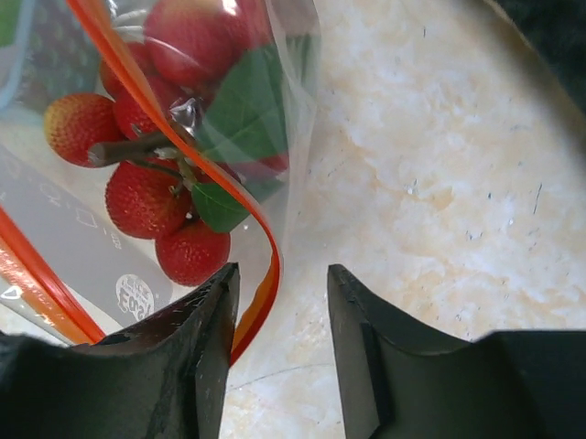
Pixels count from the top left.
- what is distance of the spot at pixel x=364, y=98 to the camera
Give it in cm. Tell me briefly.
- In camera coordinates, the spot at pixel x=364, y=98 has a depth of 26.2 cm.
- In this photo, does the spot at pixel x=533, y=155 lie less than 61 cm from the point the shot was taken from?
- Yes.
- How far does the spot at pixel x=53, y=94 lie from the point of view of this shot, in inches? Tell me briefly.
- The distance between the lens and the spot at pixel x=53, y=94 is 7.5 in.
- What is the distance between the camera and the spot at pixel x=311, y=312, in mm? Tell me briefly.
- The camera is separated from the spot at pixel x=311, y=312 by 254 mm.
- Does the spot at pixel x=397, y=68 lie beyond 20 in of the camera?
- No.
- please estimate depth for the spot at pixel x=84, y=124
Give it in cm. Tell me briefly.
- The spot at pixel x=84, y=124 appears at a camera distance of 16.2 cm.
